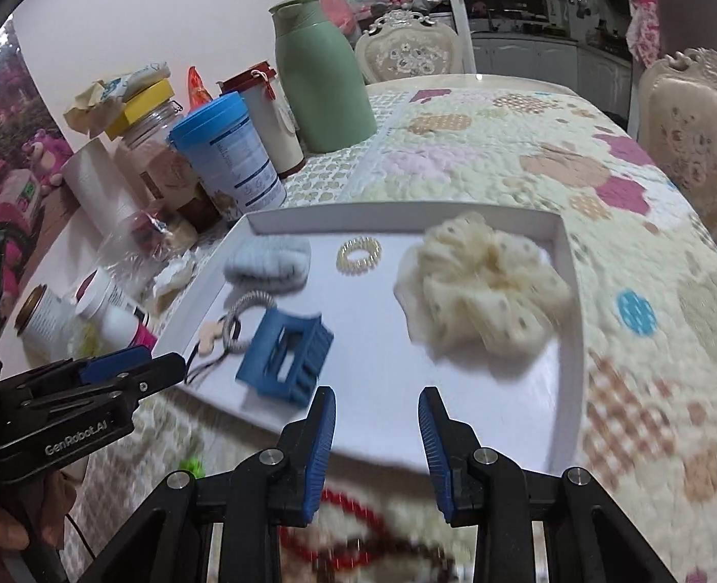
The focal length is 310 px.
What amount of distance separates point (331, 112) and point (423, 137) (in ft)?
0.492

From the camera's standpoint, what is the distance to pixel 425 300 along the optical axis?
0.227 meters

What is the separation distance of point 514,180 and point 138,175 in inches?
20.41

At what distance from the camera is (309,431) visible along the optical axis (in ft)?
0.290

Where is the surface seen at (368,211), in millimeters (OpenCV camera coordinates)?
(10, -78, 298)

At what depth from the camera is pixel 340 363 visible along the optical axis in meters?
0.224

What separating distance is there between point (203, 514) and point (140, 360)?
170 millimetres

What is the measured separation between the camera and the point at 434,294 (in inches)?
8.31

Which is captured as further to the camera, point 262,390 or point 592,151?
point 592,151

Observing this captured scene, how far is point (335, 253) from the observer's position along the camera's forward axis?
30.4 cm

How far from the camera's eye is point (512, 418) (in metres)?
0.162

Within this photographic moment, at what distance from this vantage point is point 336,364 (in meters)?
0.224

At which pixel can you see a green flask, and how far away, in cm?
[317,77], 39.7 cm

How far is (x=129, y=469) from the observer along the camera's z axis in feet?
0.684

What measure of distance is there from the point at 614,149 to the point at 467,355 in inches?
16.73

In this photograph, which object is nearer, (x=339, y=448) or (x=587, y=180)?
(x=339, y=448)

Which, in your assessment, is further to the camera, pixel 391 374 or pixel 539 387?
pixel 391 374

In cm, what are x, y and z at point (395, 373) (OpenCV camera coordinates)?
(2.5, 5.5, 20.6)
